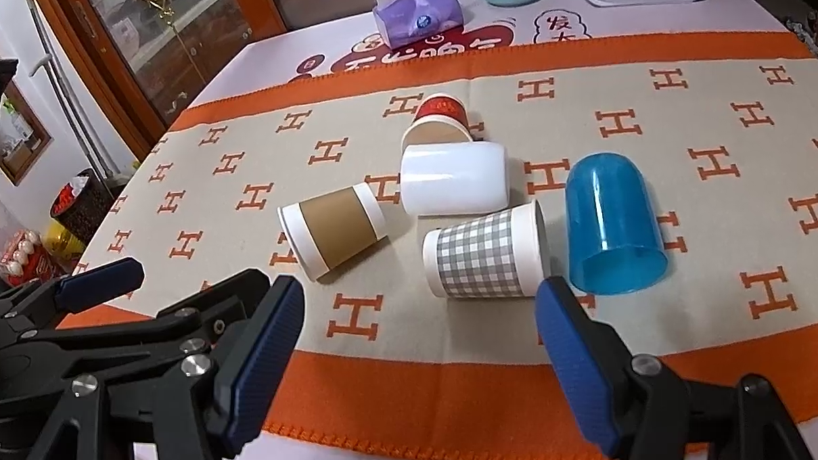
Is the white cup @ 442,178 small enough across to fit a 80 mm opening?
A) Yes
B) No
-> A
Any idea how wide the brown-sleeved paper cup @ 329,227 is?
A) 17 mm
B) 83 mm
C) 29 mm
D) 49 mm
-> B
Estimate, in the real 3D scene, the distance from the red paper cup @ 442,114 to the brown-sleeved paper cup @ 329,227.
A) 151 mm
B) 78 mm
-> A
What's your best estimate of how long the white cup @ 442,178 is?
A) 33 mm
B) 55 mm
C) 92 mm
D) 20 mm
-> C
